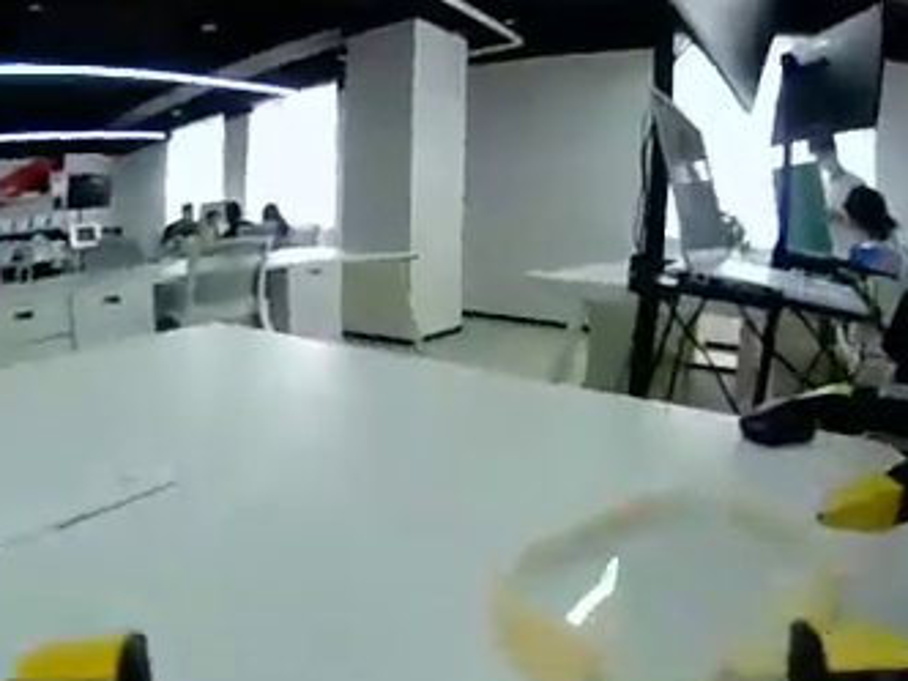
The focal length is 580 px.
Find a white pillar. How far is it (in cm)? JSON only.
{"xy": [403, 127], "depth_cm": 427.3}
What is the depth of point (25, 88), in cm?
391.7
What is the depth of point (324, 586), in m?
0.312
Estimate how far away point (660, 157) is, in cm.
75.9
